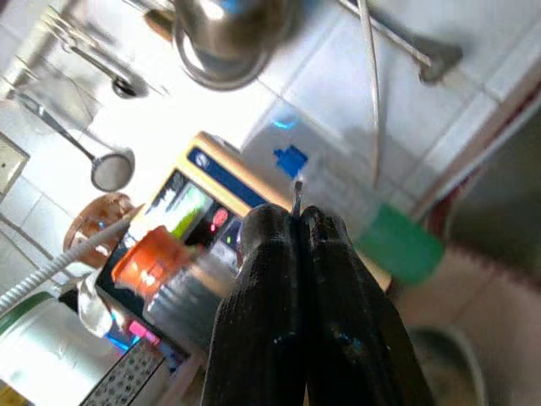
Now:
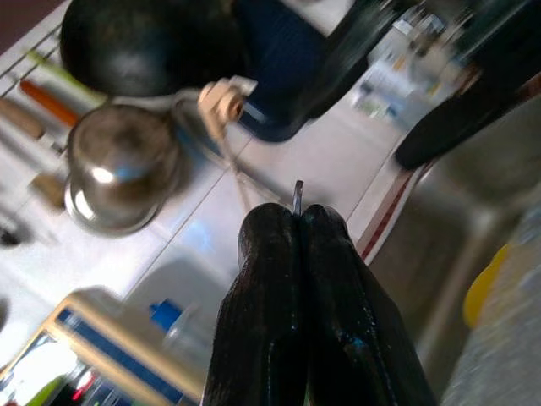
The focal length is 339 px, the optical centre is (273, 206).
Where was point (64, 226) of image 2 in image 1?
[174, 79]
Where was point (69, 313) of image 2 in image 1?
[196, 153]
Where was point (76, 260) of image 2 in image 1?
[188, 114]
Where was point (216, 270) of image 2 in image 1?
[332, 130]
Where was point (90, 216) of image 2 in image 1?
[198, 65]
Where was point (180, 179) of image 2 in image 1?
[292, 22]
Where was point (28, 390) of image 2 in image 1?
[172, 218]
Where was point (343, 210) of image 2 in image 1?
[489, 61]
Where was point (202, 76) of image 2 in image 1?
out of view
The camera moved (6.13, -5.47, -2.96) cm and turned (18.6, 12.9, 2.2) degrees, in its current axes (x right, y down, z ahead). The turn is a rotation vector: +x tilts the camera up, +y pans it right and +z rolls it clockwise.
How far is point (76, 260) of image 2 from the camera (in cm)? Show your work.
Same point in image 1: (188, 114)
Lens distortion: small
With the camera's turn undone = (188, 114) rotated by (-18.6, -12.9, -2.2) degrees = (103, 229)
Parallax in y = 229 − 260 = -31 px
Pixels from centre = 229 − 206 = 23 px
Depth = (focal length × move down − pixels from centre × move ahead) / parallax = (339 × (-5.47) − 23 × (-2.96)) / (-31) = (-1854.33 − (-68.08)) / (-31) = -1786.25 / (-31) = 57.6 cm
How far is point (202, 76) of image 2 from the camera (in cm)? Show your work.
Same point in image 1: out of view, so can't triangulate
Estimated depth ≈ 53.2 cm
